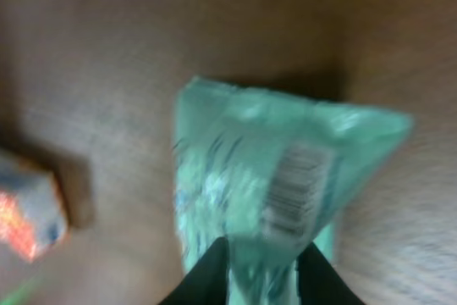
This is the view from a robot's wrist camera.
Input: Suppose a robot must pull the barcode, not push it, so it ends up further off-centre in the image. Which side of the barcode should the gripper hold, left or right?
[A] right [B] left
Output: [A] right
Input: If the camera swivels sideways, in which direction, right or left, is the barcode lost before it is ever centred?
[A] right [B] left
Output: [B] left
